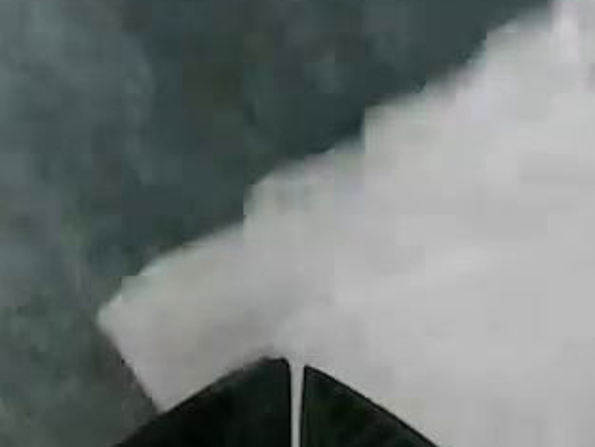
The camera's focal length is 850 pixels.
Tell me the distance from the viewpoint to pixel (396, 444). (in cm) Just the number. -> 11.1
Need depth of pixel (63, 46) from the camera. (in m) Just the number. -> 0.150
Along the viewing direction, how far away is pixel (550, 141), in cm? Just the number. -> 15.1
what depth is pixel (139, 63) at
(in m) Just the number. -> 0.150
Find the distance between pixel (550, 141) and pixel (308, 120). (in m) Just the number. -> 0.043
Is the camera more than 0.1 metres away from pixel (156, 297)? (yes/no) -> Yes
